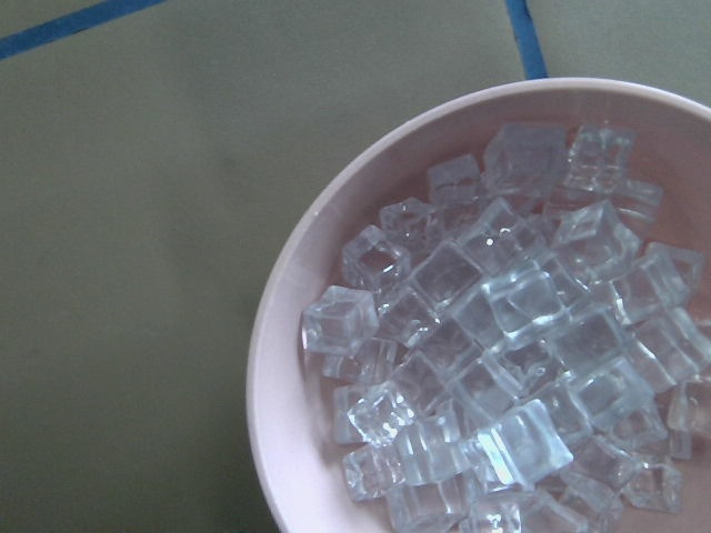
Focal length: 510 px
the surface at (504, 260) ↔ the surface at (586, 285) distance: 1.3 inches
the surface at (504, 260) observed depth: 7.8 inches
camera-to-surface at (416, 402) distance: 8.3 inches
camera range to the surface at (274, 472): 6.9 inches
